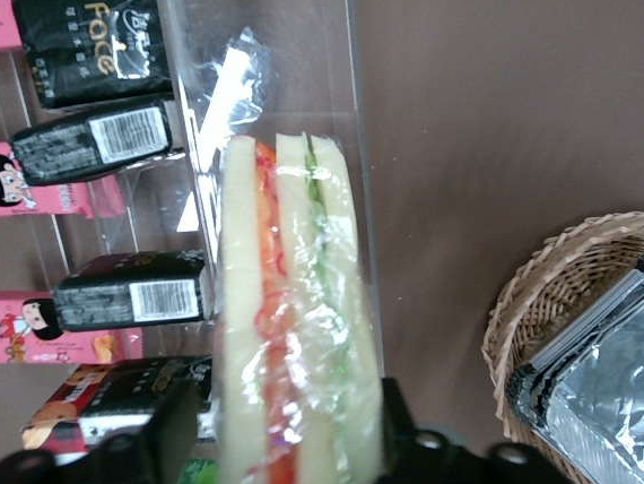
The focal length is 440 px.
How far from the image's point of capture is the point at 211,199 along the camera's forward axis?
0.20m

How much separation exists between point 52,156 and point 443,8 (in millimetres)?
268

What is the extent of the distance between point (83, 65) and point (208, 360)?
17.5 centimetres

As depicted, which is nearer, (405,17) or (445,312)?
(405,17)

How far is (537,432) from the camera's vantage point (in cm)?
30.8

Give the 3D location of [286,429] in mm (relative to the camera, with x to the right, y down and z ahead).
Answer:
(-10, 51, 118)

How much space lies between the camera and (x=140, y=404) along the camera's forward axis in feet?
0.76

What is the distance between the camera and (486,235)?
346 millimetres

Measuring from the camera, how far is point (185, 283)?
0.21 m

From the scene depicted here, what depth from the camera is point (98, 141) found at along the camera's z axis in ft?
0.63

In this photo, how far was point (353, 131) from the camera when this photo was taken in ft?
0.62

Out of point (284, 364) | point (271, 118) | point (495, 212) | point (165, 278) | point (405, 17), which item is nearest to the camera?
point (284, 364)

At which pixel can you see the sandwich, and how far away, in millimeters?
(295, 311), 138 millimeters

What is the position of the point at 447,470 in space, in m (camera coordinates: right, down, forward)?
(0.027, 0.049, 0.093)

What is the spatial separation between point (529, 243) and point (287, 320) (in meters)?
0.28

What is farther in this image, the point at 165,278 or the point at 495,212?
the point at 495,212

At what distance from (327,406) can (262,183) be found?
0.08m

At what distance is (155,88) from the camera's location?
211mm
